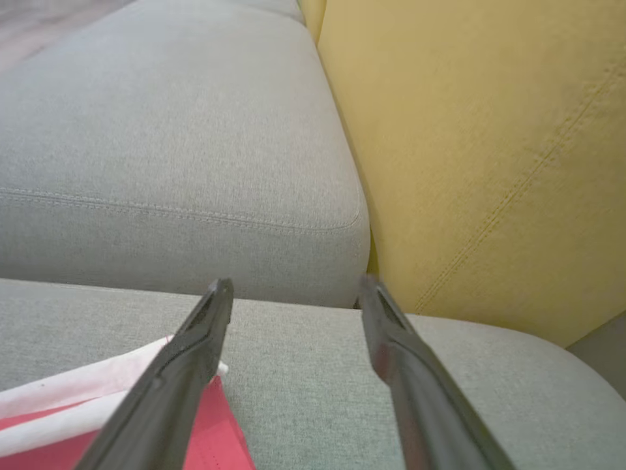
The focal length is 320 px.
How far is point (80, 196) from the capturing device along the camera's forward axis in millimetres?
303

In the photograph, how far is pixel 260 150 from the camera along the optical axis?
40.7cm

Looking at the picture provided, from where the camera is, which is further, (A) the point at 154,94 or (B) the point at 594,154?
(A) the point at 154,94

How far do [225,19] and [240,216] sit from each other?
74.6 centimetres

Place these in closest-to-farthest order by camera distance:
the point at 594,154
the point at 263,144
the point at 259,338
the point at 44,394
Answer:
the point at 44,394 → the point at 259,338 → the point at 594,154 → the point at 263,144

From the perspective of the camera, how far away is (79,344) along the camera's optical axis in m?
0.181

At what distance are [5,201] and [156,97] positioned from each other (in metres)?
0.222

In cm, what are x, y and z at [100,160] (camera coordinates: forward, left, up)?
(32.6, 22.1, 7.8)

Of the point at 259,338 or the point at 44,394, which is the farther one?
the point at 259,338

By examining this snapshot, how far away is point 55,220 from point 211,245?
15.3cm

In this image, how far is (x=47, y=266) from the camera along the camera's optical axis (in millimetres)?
309

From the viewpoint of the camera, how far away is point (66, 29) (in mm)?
1556

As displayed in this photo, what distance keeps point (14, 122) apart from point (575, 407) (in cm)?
58.8

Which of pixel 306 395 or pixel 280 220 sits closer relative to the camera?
pixel 306 395

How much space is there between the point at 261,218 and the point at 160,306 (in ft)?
0.507

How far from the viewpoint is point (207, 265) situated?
1.124 ft

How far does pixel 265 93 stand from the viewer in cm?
53.5

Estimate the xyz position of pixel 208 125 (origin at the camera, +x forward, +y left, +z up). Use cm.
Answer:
(41.1, 13.3, 13.9)

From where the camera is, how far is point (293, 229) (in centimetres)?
35.9

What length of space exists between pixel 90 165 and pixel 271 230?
0.649 ft

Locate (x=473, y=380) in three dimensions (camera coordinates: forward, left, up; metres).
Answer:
(0.225, -0.113, -0.103)

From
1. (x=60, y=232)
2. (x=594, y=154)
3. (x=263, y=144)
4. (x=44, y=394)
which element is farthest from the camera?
(x=263, y=144)

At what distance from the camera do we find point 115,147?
0.340 meters
